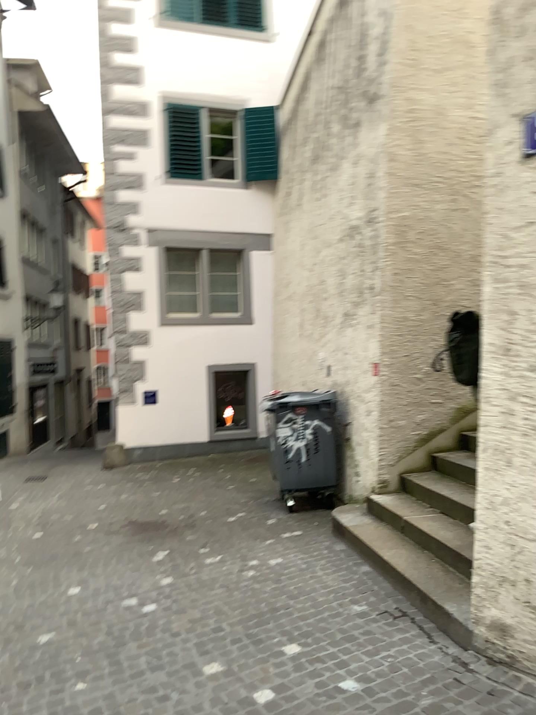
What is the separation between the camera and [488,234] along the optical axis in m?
3.14

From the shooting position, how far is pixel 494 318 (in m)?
3.12

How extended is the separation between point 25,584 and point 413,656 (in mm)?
3305

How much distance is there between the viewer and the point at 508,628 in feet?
9.76

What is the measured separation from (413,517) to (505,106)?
125 inches

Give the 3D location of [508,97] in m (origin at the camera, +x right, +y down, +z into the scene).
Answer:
(1.25, -1.35, 3.10)

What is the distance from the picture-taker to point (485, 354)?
3.14m

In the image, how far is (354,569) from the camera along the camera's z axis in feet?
15.0

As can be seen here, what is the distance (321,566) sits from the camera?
4.68 m

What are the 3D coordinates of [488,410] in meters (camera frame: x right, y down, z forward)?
(1.17, 0.29, 3.15)

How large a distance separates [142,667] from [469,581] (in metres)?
2.06

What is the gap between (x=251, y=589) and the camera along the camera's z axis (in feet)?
14.3

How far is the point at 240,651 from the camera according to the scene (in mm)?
3477

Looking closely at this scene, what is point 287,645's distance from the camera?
3.48 metres

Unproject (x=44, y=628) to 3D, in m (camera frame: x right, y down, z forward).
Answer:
(-1.53, 1.86, 4.05)
